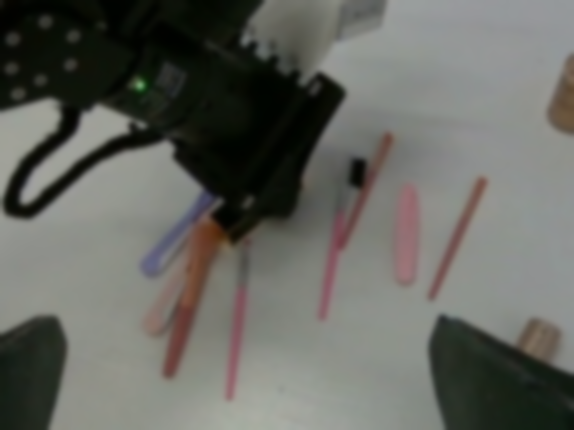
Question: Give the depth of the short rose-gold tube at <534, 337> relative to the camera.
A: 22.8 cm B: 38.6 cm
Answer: B: 38.6 cm

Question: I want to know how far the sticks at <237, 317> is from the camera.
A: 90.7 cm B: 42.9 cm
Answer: B: 42.9 cm

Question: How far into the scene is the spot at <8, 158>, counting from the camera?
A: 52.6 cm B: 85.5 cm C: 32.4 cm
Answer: A: 52.6 cm

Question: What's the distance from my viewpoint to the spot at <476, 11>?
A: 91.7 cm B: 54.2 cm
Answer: B: 54.2 cm

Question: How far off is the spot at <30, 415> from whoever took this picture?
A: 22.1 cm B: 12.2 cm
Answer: B: 12.2 cm

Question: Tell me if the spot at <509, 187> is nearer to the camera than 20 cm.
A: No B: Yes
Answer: A: No

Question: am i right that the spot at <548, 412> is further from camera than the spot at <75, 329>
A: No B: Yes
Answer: A: No

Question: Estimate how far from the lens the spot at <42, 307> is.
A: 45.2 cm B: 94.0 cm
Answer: A: 45.2 cm

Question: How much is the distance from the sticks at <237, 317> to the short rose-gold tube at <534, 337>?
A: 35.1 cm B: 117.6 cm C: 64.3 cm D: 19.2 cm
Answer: D: 19.2 cm

